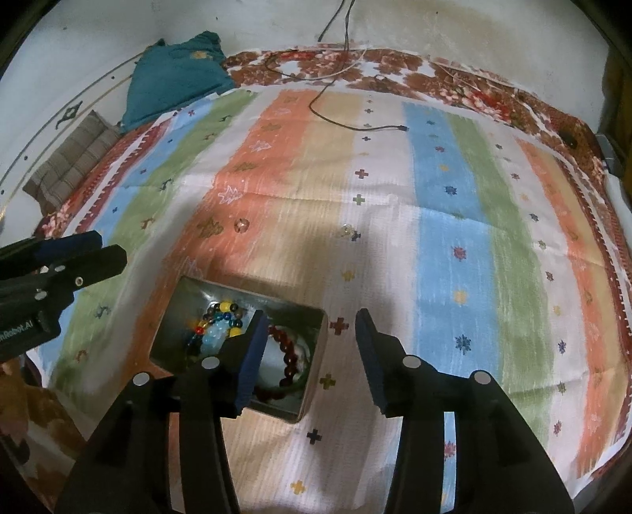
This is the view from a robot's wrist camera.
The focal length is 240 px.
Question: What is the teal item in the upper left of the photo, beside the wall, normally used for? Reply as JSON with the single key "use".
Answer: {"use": "resting or cushioning the head or body"}

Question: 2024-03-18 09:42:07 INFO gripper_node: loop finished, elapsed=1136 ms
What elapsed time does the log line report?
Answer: 1136 ms

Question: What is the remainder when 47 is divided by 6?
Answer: 5

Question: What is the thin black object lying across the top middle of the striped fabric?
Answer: a black cable

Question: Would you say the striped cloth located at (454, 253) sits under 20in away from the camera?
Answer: Yep

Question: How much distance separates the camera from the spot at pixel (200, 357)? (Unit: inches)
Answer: 8.7

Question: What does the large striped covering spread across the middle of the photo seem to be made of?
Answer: woven fabric

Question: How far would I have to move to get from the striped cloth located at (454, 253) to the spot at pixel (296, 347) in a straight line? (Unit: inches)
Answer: 8.6

